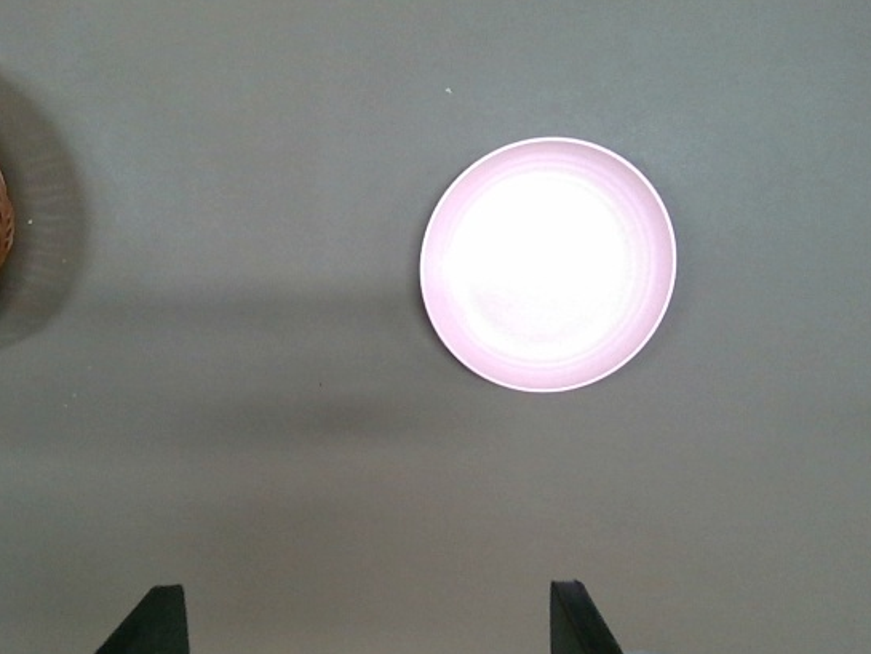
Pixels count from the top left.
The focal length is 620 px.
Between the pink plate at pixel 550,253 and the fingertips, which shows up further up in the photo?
The pink plate at pixel 550,253
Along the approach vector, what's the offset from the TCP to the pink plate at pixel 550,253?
34.4 cm
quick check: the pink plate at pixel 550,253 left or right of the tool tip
Right
